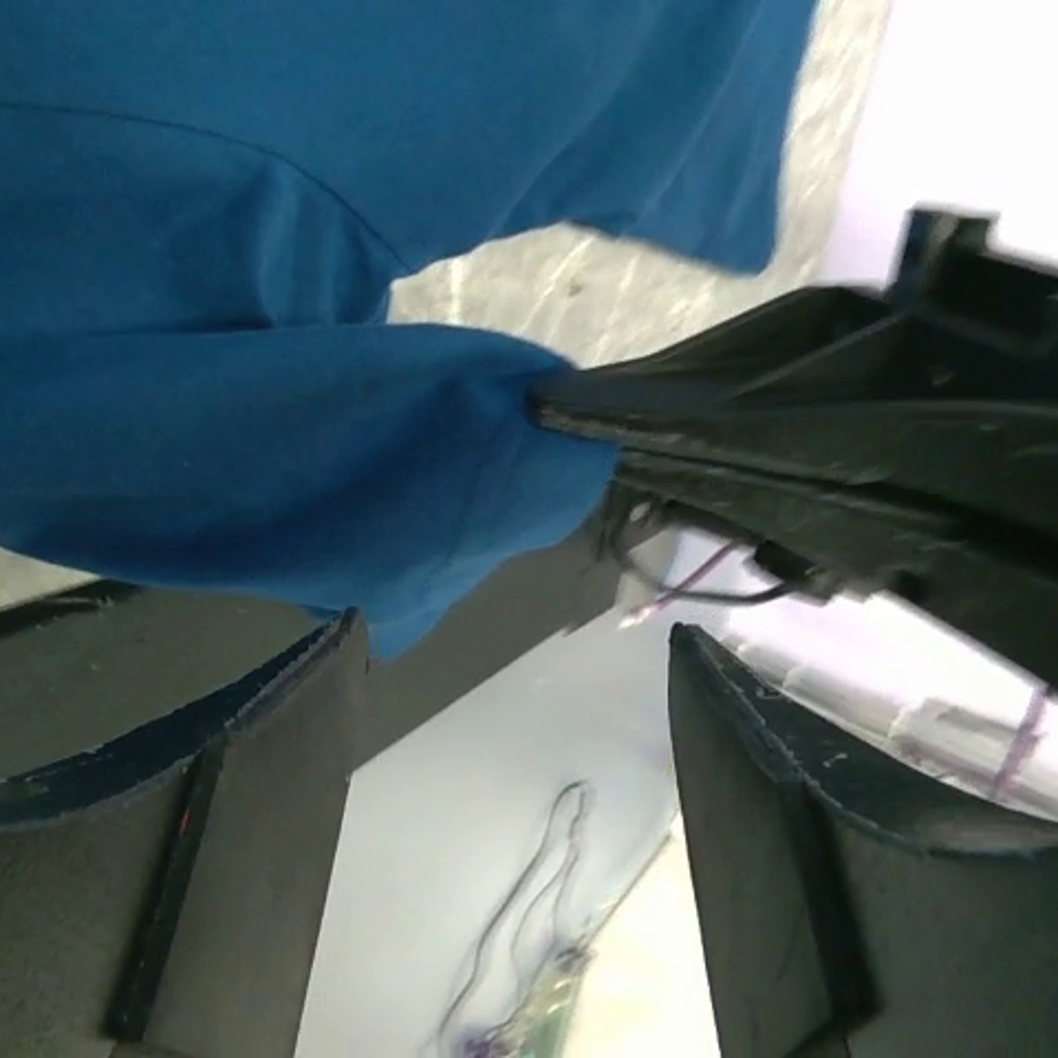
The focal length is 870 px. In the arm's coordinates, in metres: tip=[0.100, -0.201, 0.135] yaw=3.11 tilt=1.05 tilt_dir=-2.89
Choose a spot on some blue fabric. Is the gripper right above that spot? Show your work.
Blue fabric: pixel (139, 219)
Going straight down, the gripper lands at: (288, 536)
Gap right in the picture ≈ 0.031 m (measured parallel to the ground, though from here the point appears left of the landing spot)
Gap up in the picture ≈ 0.044 m
Picture right, in the arm's axes = (cos(yaw), sin(yaw)) = (cos(3.11), sin(3.11)) = (-1.000, 0.032)
Picture up, in the arm's axes = (-sin(yaw), cos(yaw)) = (-0.032, -1.000)
Move = gap right · picture right + gap up · picture up = 0.031 · (-1.000, 0.032) + 0.044 · (-0.032, -1.000) = (-0.032, -0.043) m
Target = tip + move = (0.100, -0.201) + (-0.032, -0.043) = (0.068, -0.244) m
Length of the move = √((-0.032)² + (-0.043)²) = 0.054 m
Lined up (within 0.02 m)? 0.054 ≥ 0.02, so no
